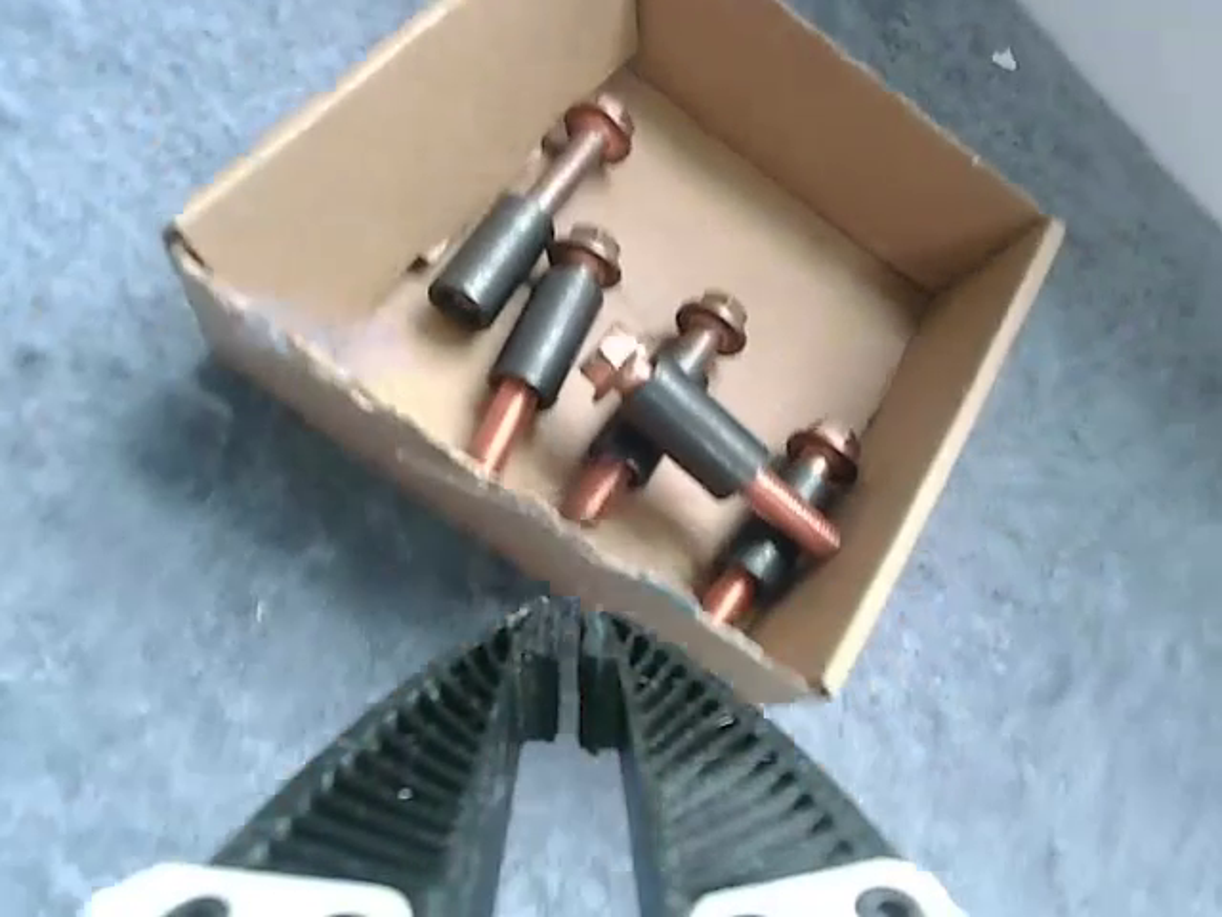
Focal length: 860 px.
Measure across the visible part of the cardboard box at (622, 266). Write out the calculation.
Actual size ≈ 15.0 cm
Endpoints: (342, 80), (942, 480)
Size in pixels = sqrt((942 - 342)^2 + (480 - 80)^2) = 721 px
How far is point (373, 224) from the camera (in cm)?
19.5
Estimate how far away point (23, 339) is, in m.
0.188
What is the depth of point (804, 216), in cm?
26.5
